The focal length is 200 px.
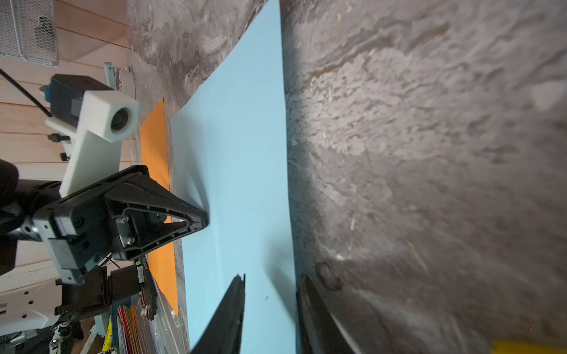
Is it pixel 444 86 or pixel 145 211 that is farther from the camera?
pixel 145 211

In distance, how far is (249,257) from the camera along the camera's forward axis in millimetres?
136

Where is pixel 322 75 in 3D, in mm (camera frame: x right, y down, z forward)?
(22, -41, 89)

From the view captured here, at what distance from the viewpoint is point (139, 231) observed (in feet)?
0.582

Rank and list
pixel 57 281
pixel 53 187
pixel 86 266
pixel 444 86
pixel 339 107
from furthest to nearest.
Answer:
pixel 57 281 > pixel 53 187 > pixel 86 266 > pixel 339 107 > pixel 444 86

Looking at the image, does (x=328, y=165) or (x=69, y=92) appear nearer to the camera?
(x=328, y=165)

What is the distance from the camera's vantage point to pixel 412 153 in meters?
0.066

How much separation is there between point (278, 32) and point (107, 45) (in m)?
0.681

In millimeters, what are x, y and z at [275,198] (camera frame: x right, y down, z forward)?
(2, 13, 114)

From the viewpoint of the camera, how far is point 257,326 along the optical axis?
13.5 cm

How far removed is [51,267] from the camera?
599 mm

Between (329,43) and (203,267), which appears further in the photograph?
(203,267)

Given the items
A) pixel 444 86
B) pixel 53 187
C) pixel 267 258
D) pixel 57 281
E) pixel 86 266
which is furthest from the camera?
pixel 57 281

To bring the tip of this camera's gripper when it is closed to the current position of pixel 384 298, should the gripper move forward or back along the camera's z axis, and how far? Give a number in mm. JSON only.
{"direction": "back", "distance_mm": 20}

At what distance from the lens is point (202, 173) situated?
0.627 ft

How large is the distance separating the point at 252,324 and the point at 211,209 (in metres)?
0.090

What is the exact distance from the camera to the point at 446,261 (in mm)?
61

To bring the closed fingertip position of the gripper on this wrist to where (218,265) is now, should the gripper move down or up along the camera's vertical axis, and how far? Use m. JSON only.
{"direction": "down", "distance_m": 0.025}

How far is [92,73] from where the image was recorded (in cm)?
53.9

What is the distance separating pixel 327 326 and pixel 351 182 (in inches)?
1.93

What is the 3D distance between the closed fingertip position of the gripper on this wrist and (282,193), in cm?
4.4

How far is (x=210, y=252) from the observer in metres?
0.187

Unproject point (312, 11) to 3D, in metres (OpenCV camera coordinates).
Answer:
(0.018, -0.070, 0.091)

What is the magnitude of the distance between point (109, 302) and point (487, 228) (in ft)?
1.860

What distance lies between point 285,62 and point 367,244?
91 millimetres

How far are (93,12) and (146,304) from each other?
0.683 metres

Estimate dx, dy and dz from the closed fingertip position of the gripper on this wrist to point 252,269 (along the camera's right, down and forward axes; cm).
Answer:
(-1.5, 0.9, 3.9)
